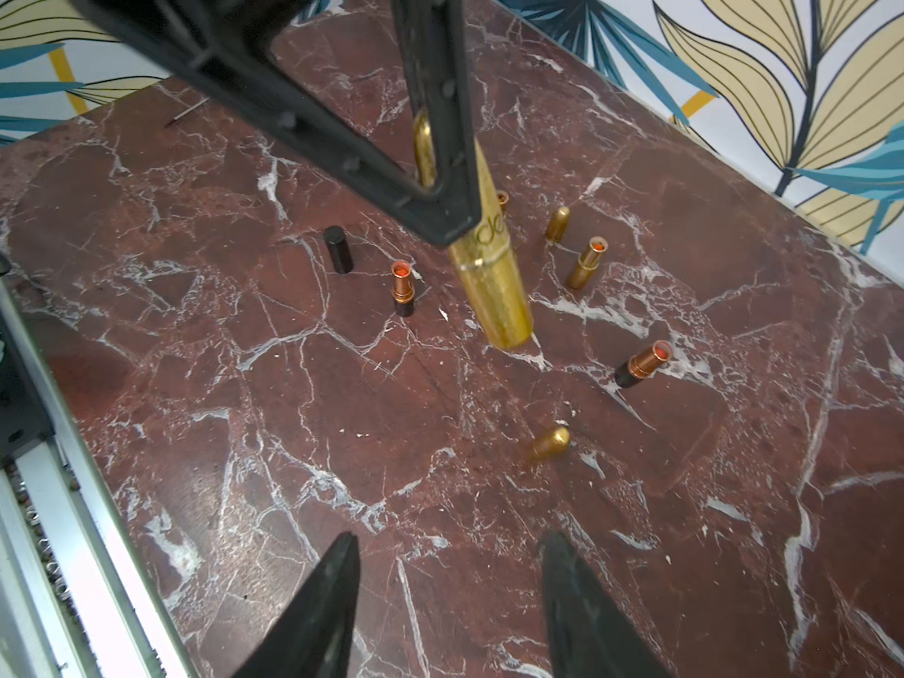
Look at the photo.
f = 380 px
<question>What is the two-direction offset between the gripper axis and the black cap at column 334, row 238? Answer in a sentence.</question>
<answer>Shift it 10.7 cm to the left and 0.5 cm up.</answer>
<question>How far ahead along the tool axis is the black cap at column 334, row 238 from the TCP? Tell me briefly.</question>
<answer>Looks like 28.7 cm.</answer>
